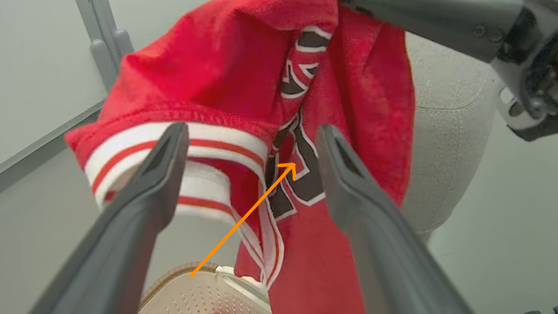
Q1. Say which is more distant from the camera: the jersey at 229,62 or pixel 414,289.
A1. The jersey at 229,62

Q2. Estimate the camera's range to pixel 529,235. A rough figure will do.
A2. Roughly 66 cm

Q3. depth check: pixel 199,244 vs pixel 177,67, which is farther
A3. Pixel 199,244

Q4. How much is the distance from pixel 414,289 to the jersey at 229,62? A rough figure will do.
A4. Roughly 11 cm

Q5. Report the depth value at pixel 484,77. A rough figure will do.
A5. Roughly 45 cm

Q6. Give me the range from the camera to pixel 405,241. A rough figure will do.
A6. Roughly 7 cm

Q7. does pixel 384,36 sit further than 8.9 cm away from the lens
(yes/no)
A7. Yes

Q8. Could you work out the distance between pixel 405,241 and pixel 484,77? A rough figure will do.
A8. Roughly 48 cm

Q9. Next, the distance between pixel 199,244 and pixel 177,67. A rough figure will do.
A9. Roughly 53 cm

